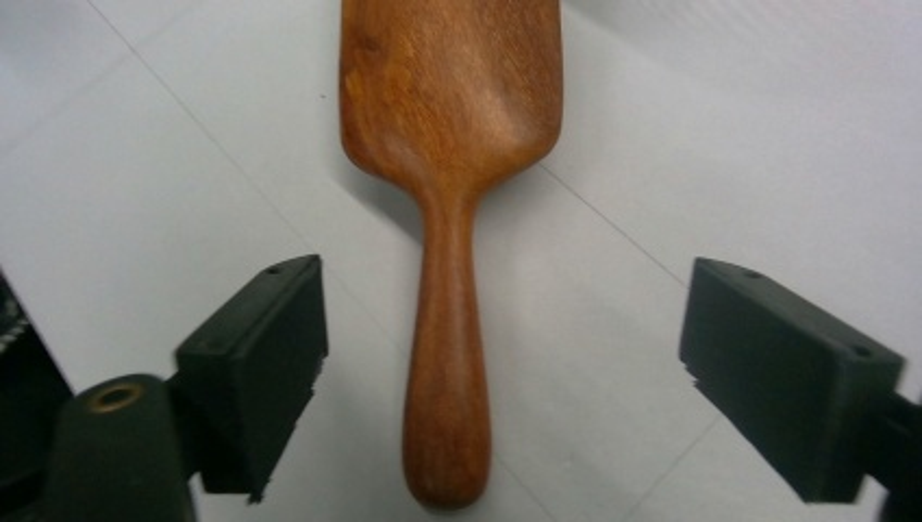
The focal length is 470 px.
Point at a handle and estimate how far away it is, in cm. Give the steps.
Pixel: (446, 414)
Opposite edges: (412, 355), (481, 355)
Size in the image = 481 - 412 = 69 px
Physical size ≈ 2.3 cm
Depth = focal length × physical size / size in the image = 470 × 2.3 / 69 = 15.7 cm
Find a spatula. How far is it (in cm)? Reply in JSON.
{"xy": [453, 70], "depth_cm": 16.3}
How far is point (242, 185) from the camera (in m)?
0.21
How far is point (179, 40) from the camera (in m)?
0.24
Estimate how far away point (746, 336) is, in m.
0.08
